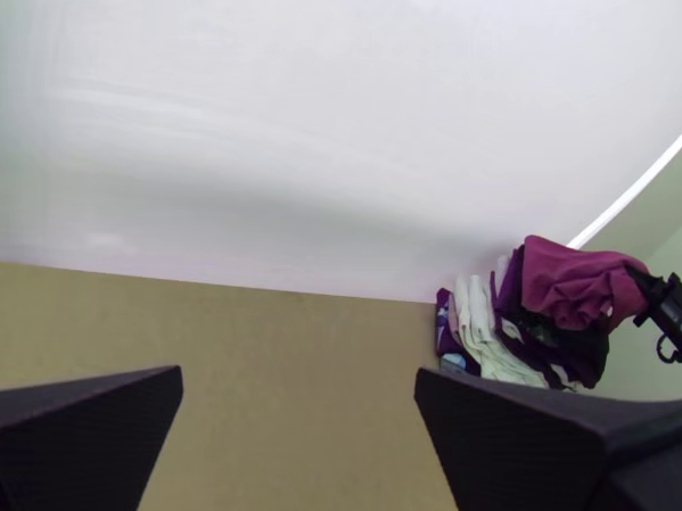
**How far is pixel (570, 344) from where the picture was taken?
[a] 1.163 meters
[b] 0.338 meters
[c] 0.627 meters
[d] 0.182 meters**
[c]

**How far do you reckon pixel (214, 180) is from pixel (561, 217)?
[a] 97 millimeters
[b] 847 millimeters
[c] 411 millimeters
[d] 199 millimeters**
[b]

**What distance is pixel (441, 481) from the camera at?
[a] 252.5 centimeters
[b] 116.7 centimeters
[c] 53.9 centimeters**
[c]

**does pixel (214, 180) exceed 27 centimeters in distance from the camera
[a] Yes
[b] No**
[a]

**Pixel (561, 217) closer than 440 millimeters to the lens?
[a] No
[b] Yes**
[a]

